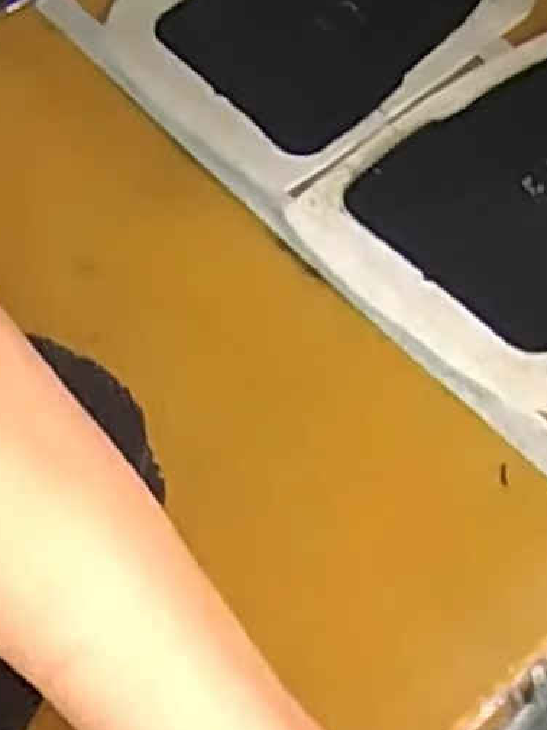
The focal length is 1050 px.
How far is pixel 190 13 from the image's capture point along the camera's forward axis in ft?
1.55

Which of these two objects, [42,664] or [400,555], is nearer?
[42,664]

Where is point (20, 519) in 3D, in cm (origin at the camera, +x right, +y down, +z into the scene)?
(-5.6, 3.4, 23.5)

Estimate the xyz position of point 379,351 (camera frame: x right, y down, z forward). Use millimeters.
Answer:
(40, -6, 395)

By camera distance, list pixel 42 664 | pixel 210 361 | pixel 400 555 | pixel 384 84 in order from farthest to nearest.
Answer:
1. pixel 384 84
2. pixel 210 361
3. pixel 400 555
4. pixel 42 664

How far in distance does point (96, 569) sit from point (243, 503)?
13.6 cm

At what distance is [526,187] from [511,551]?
15.0 cm

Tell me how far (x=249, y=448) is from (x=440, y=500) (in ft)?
0.23

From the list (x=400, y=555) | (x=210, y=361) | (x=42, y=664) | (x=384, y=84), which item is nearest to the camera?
(x=42, y=664)

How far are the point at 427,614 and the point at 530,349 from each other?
0.344 ft

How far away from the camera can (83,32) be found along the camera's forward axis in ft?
1.54

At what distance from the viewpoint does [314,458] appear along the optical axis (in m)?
0.38

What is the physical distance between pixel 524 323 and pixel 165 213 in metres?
0.15

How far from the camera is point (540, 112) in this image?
439mm

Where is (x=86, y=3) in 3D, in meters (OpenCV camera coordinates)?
(-0.087, -0.168, 0.479)

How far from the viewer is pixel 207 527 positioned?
0.37 metres

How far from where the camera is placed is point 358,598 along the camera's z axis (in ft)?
1.16

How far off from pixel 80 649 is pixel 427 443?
0.17 metres

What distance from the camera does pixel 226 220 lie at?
16.64 inches

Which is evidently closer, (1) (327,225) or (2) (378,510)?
(2) (378,510)

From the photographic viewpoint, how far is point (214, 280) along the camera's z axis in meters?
0.41

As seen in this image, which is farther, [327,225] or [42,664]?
[327,225]

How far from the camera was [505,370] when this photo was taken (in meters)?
0.38
